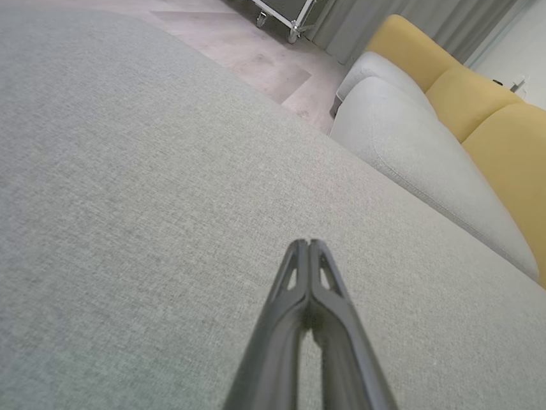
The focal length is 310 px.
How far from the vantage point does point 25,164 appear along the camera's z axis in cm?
16.1

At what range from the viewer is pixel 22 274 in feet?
0.413

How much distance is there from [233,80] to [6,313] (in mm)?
344

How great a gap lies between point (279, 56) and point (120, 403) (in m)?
2.295

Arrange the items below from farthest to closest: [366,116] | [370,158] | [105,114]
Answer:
[366,116]
[370,158]
[105,114]

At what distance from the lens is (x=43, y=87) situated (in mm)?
208

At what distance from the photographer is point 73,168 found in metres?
0.174

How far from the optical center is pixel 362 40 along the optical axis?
3.233 metres

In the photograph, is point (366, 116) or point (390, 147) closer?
point (390, 147)

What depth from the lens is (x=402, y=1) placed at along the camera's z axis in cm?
298.9

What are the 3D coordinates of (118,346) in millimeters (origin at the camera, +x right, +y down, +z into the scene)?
(-61, 56, 124)

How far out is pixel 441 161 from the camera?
0.756m

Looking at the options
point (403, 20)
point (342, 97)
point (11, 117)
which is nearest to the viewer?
point (11, 117)

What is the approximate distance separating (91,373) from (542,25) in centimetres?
314.1

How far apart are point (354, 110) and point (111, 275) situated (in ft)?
3.404

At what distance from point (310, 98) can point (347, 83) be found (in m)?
0.233

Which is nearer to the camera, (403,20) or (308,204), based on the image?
(308,204)

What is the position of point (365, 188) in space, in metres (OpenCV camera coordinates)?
(0.105, -0.019, 0.347)

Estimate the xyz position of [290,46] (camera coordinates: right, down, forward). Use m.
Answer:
(0.144, -1.266, 2.553)

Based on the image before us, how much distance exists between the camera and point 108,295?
136 millimetres

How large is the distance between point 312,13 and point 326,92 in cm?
89.5

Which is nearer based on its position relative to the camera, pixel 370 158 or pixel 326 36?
pixel 370 158

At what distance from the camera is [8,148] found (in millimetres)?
163
